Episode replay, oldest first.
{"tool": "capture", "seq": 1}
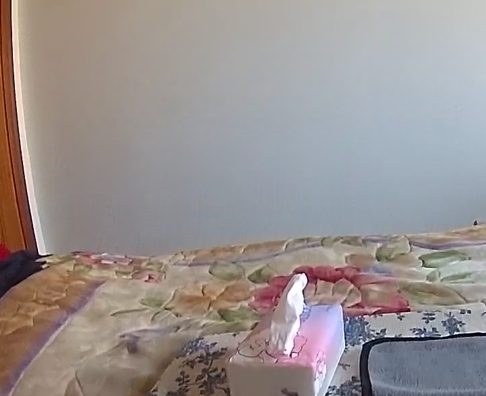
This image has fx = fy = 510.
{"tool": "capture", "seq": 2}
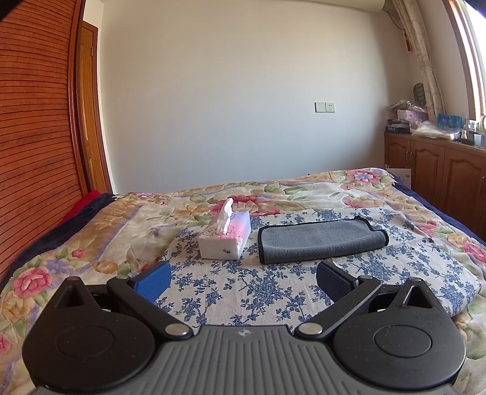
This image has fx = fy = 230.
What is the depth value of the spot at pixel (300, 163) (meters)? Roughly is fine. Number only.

1.8

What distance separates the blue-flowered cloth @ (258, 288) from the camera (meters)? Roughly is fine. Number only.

0.4

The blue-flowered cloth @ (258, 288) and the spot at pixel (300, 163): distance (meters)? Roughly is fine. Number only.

1.5

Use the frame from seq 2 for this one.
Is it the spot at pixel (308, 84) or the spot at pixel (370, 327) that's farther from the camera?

spot at pixel (308, 84)

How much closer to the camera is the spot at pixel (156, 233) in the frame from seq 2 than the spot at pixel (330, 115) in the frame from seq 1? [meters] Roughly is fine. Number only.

1.1

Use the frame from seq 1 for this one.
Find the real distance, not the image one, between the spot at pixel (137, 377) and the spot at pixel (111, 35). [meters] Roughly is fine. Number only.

1.5

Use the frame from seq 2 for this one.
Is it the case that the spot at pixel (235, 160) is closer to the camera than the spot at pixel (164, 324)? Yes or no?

No.

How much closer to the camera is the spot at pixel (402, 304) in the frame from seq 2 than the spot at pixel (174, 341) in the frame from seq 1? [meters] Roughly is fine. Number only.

0.6

